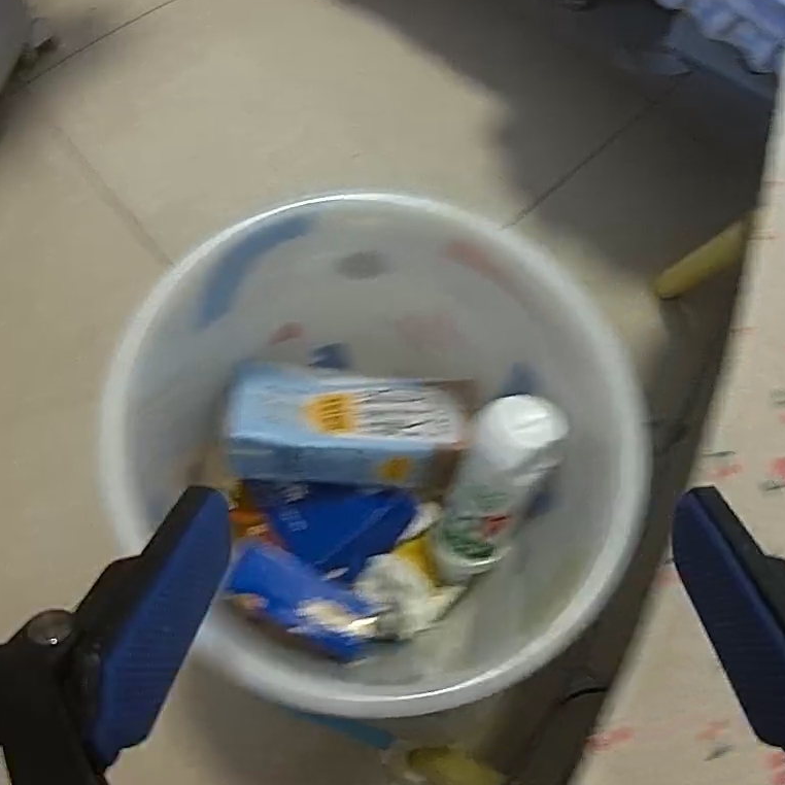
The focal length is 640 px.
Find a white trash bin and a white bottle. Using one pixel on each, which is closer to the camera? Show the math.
White trash bin: pixel (359, 282), depth ≈ 27.9 cm
White bottle: pixel (518, 436), depth ≈ 24.6 cm
Comparison: 24.6 < 27.9
Answer: white bottle
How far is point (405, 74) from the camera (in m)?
0.718
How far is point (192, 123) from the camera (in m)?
0.641
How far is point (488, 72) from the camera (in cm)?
74.1
